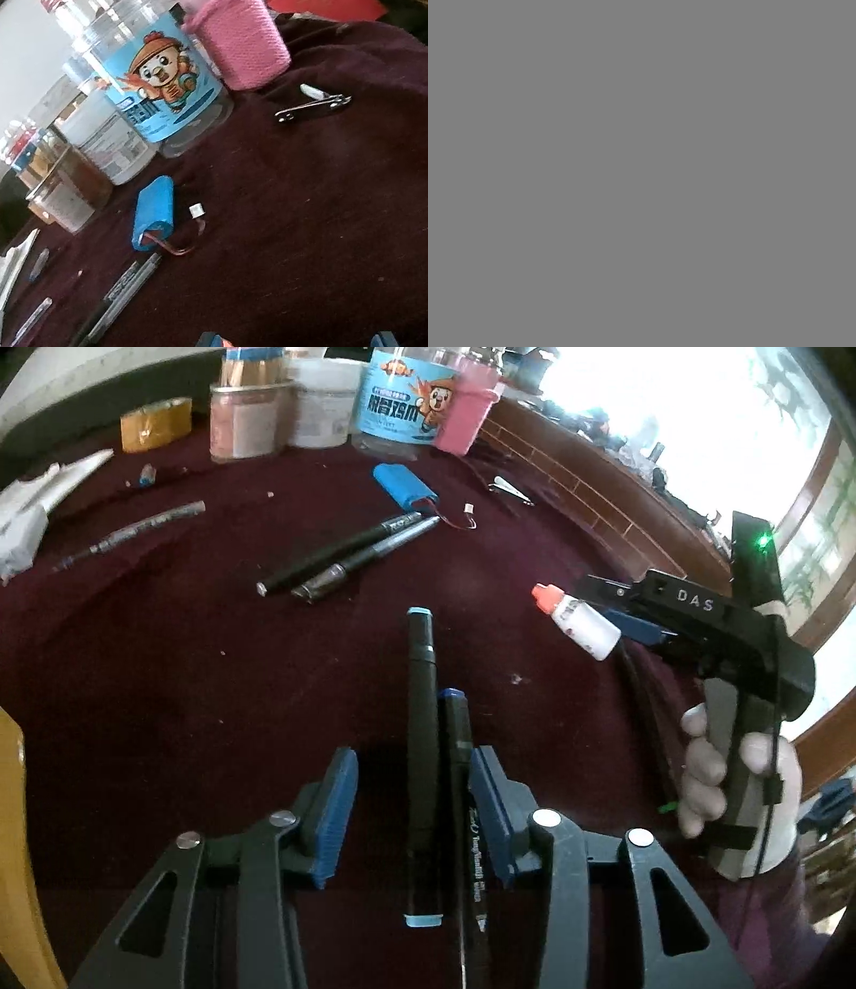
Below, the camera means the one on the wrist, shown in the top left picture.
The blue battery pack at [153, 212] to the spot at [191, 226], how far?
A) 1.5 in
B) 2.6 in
A
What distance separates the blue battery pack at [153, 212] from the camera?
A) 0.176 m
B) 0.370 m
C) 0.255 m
C
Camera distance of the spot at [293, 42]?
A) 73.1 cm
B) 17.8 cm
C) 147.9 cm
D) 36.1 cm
D
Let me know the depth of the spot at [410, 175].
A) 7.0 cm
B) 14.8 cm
B
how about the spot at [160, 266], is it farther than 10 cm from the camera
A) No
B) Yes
B
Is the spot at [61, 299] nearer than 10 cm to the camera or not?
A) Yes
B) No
B
